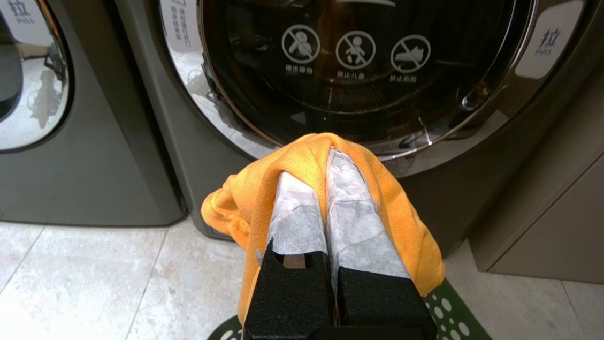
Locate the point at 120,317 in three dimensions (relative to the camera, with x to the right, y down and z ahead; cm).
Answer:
(-40.8, 33.0, 76.0)

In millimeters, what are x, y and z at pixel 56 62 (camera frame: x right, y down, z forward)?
(-394, -172, 540)

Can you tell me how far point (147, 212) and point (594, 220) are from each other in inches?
38.40

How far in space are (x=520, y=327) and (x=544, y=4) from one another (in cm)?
71.1

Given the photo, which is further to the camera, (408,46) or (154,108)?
(154,108)

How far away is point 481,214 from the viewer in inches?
29.83

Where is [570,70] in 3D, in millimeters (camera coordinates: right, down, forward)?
(373, -138, 494)

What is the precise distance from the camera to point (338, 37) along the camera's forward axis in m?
0.468

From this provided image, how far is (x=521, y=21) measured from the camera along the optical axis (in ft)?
1.444

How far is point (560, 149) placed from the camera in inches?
24.37

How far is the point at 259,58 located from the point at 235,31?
5.0cm

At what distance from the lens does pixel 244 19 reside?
1.499ft

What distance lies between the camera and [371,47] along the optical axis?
475 millimetres

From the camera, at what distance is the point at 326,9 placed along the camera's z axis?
44.5 cm

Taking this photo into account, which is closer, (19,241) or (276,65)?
(276,65)

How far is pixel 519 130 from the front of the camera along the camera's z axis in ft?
1.872

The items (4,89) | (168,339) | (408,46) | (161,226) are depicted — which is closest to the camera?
(408,46)

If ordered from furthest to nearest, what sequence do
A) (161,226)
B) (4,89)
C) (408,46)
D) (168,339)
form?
(161,226) > (168,339) > (4,89) > (408,46)

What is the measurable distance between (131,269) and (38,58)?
1.704ft

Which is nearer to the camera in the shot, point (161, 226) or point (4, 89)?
point (4, 89)

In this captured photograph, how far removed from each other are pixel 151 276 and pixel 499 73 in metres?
0.823

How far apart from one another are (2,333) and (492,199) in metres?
1.079

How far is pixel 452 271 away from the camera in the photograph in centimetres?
88.0
